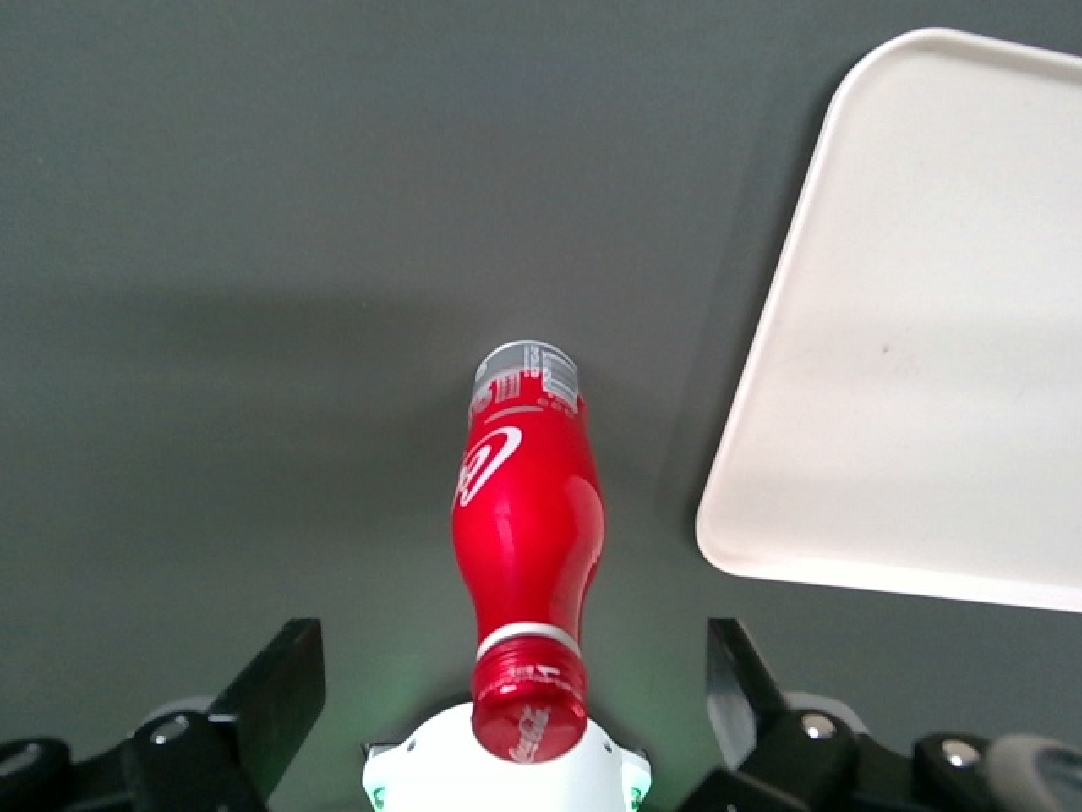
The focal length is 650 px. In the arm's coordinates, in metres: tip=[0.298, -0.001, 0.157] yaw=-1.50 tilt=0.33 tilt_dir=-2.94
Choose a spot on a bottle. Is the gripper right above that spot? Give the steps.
Bottle: at (528, 515)
Going straight down, the gripper lands at: (509, 540)
Error right in the picture ≈ 0.006 m
Error up in the picture ≈ 0.003 m
Picture right, in the arm's axes = (cos(yaw), sin(yaw)) = (cos(-1.50), sin(-1.50)) = (0.071, -0.997)
Picture up, in the arm's axes = (-sin(yaw), cos(yaw)) = (0.997, 0.071)
Move = error right × picture right + error up × picture up = 0.006 × (0.071, -0.997) + 0.003 × (0.997, 0.071) = (0.003, -0.006) m
Goal = tip + move = (0.298, -0.001) + (0.003, -0.006) = (0.301, -0.007) m
Distance to move = √(0.003² + (-0.006)²) = 0.007 m
Lined up (within 0.02 m)? 0.007 < 0.02, so yes
